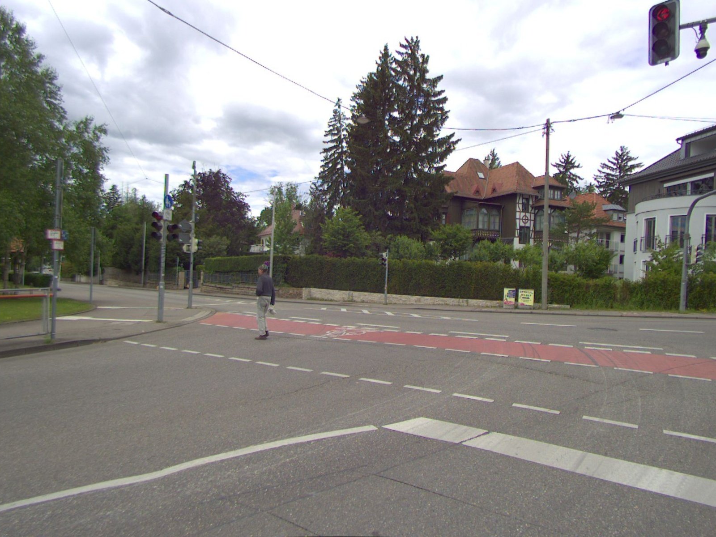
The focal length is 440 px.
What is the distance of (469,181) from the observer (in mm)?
57000

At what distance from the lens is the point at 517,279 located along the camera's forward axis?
26.3 m

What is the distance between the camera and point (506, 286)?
2521 cm

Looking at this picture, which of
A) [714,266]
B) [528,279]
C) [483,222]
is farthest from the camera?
[483,222]

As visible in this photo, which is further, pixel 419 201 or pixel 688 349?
pixel 419 201

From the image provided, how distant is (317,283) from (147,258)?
116 ft

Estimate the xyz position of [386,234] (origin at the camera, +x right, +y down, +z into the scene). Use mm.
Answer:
(2376, -2806, 37540)

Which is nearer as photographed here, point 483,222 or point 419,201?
point 419,201

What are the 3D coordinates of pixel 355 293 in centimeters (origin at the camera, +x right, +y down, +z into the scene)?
(-19, 171, 3069)

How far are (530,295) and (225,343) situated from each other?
68.9 feet

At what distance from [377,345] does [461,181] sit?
1991 inches

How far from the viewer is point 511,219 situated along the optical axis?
51433 mm

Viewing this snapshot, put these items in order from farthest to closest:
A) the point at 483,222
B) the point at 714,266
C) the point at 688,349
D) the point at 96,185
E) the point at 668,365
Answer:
the point at 483,222
the point at 714,266
the point at 96,185
the point at 688,349
the point at 668,365

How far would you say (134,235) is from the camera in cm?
6105

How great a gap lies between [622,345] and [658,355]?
923mm

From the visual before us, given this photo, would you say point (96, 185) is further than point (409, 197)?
No

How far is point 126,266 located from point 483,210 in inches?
2052

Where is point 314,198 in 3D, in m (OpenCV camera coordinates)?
(-6.71, -10.48, 67.89)

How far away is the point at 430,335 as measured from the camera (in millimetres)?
10252

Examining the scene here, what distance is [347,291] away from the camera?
30.9m

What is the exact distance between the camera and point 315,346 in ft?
29.1

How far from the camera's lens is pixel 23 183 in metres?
17.3

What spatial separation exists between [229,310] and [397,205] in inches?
1099
